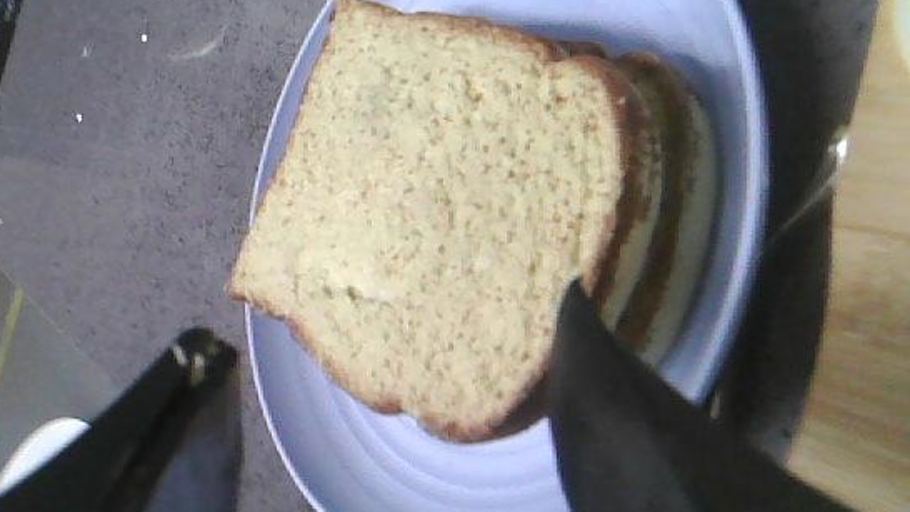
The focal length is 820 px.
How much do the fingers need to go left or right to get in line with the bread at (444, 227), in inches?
right 0.6

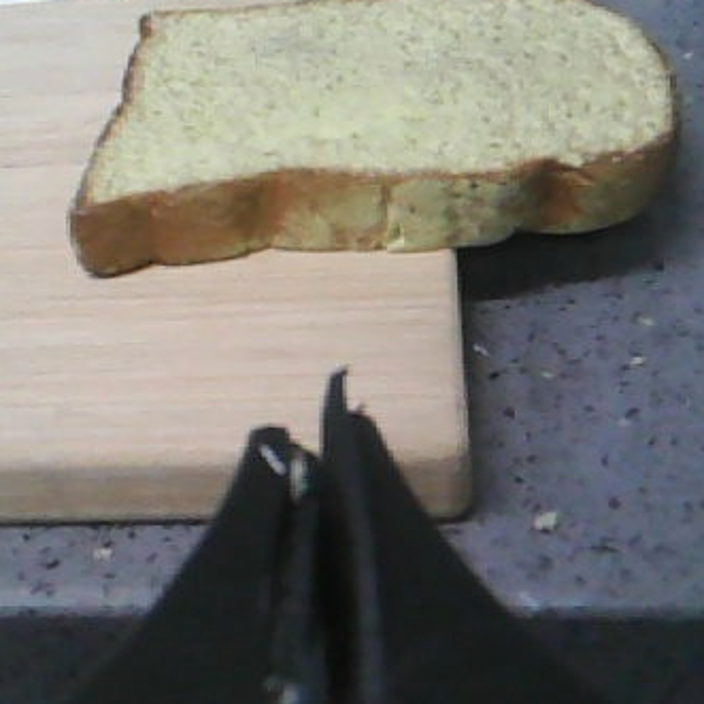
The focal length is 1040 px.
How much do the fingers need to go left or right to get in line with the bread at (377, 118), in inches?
right 0.6

